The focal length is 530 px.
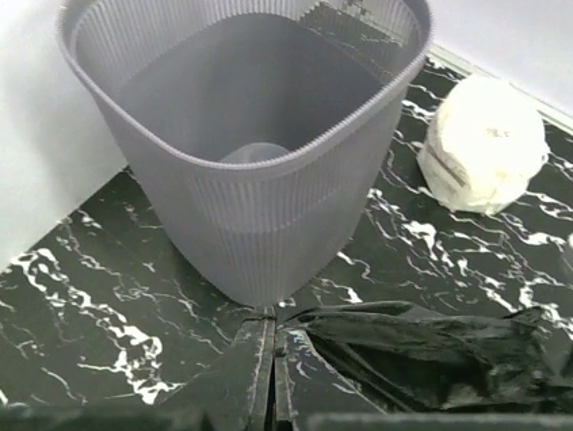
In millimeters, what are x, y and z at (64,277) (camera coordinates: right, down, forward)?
(-264, 73, 618)

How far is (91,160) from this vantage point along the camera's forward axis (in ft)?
2.113

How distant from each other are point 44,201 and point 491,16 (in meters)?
0.658

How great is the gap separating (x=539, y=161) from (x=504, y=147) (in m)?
0.047

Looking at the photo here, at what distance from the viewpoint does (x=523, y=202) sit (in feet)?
2.211

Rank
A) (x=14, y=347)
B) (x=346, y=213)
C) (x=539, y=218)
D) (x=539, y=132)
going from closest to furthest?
(x=346, y=213)
(x=14, y=347)
(x=539, y=132)
(x=539, y=218)

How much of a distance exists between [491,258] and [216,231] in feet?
1.199

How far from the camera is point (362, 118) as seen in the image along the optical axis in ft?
1.172

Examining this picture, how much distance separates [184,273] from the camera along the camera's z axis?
62.1cm

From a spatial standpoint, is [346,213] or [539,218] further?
[539,218]

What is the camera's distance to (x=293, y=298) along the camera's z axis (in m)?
0.605

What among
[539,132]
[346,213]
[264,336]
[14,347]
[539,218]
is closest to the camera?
[264,336]

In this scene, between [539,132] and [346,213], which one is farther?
[539,132]

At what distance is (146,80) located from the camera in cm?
51.7

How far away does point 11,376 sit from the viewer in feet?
1.827

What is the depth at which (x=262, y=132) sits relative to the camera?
703mm

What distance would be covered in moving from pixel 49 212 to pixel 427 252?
1.505 feet

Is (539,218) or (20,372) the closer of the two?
(20,372)

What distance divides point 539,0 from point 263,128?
403mm

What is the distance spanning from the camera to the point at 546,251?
0.638m

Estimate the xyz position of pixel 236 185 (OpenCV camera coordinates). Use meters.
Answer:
(-0.034, -0.020, 0.355)

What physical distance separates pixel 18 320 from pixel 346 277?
0.381m

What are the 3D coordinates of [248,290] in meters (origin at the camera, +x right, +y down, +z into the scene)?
(-0.040, 0.079, 0.550)
